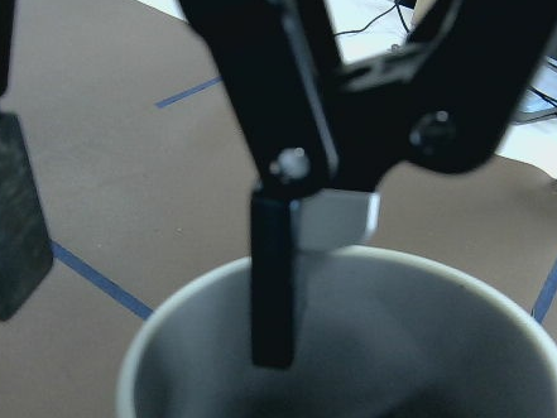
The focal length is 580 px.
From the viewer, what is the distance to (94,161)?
508mm

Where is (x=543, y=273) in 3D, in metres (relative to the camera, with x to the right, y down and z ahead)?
(0.214, 0.052, 0.475)

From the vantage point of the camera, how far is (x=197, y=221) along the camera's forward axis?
1.522ft

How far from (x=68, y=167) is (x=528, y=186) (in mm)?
427

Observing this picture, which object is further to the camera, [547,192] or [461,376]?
[547,192]

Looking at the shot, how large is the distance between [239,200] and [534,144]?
56.4 cm

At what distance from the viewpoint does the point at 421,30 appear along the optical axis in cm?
10.9

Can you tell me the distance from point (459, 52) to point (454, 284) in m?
0.06

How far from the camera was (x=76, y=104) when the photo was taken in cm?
57.8

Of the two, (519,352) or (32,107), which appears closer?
(519,352)

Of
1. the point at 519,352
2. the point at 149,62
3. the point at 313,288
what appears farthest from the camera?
the point at 149,62

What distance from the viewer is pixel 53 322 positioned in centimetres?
36.3

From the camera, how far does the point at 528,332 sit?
115mm

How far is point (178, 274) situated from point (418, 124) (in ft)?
1.11

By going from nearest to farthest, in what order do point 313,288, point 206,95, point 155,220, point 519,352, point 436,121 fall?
point 436,121 → point 519,352 → point 313,288 → point 155,220 → point 206,95

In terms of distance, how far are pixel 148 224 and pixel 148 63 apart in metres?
0.29

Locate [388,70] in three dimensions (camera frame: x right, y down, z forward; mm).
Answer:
(18, -22, 96)

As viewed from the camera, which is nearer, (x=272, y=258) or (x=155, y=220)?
(x=272, y=258)

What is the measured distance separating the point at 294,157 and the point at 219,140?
472 mm

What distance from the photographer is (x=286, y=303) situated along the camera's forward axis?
0.383ft

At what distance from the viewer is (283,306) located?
117 mm

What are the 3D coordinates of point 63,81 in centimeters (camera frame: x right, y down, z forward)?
(-22.4, -13.3, 61.1)

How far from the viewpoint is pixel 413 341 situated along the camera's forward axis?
0.456ft
